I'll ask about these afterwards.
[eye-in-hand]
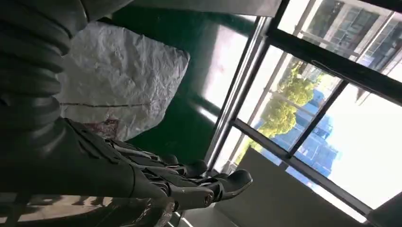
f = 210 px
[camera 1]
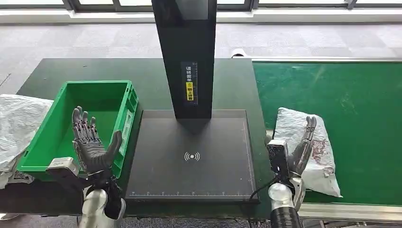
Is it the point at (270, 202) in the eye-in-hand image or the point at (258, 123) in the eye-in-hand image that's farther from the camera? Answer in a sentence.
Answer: Of the two, the point at (270, 202) in the eye-in-hand image and the point at (258, 123) in the eye-in-hand image, the farther is the point at (258, 123) in the eye-in-hand image.
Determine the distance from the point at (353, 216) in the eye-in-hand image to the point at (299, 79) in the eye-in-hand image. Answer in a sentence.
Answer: In the real scene, the point at (353, 216) in the eye-in-hand image and the point at (299, 79) in the eye-in-hand image are separated by 6.3 ft, point to point.
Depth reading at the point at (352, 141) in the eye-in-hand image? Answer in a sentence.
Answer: The point at (352, 141) in the eye-in-hand image is at a depth of 8.3 ft.
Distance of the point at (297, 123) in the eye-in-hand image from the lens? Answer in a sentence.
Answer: The distance between the camera and the point at (297, 123) in the eye-in-hand image comes out to 9.4 ft.
